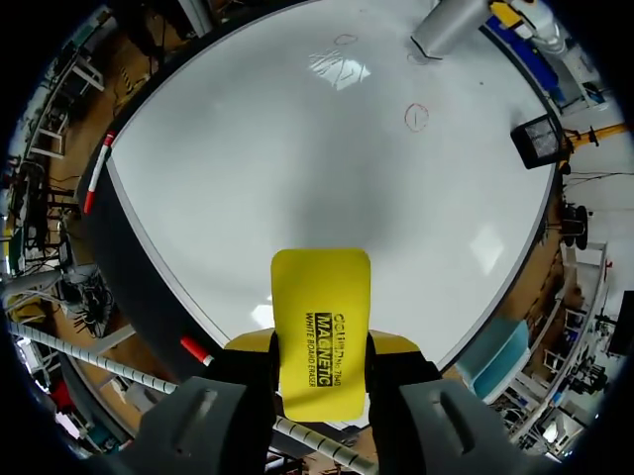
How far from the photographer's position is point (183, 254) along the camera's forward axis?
0.631ft

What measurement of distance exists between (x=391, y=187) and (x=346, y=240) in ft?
0.240

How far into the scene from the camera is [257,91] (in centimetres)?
18.9

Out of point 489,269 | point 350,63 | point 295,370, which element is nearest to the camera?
point 295,370

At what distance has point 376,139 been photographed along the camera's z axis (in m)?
0.199

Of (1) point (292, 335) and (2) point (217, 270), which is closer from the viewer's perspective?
(1) point (292, 335)

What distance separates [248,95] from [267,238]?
173 mm

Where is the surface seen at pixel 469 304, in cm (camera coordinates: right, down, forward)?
(19.0, 8.0, 21.3)

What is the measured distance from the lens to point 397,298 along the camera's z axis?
20.6cm

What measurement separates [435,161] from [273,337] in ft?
0.772

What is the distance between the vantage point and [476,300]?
0.214 m

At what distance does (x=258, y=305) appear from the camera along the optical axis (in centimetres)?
19.9

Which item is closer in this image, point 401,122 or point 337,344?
point 337,344

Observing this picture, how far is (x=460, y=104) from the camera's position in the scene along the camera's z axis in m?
0.202

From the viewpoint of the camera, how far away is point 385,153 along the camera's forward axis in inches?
7.86

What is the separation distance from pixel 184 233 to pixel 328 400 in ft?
0.680

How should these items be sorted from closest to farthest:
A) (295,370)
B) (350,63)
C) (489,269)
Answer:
(295,370)
(350,63)
(489,269)

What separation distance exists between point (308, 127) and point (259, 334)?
196 millimetres

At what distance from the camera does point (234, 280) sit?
196 millimetres

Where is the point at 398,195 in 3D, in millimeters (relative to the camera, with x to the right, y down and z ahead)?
(79, -48, 202)

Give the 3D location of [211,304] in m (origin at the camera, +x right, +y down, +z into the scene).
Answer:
(-0.120, 0.067, 0.196)

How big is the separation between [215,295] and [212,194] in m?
0.106

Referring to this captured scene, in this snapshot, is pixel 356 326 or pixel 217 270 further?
pixel 217 270
